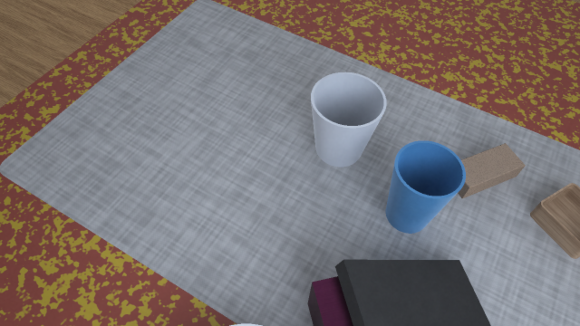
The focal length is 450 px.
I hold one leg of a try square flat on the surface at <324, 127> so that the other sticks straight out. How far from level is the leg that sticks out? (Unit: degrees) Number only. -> 8
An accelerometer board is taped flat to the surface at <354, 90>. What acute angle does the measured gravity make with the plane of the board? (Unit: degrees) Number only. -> 8
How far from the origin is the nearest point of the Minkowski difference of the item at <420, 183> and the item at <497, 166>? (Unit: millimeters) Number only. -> 46
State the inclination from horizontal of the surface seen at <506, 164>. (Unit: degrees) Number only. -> 0
